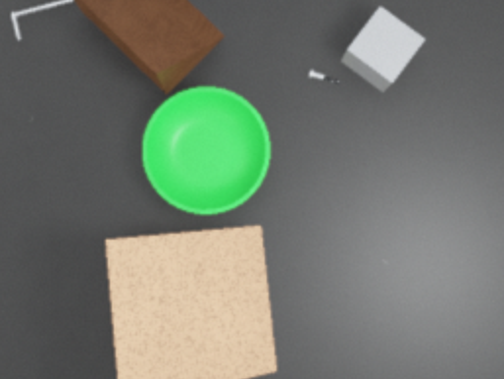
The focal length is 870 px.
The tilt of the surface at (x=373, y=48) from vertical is 90°.
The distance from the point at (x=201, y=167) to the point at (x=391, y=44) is 17.3 cm.
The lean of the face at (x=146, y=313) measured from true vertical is 50°.
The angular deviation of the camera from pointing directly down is 4°.
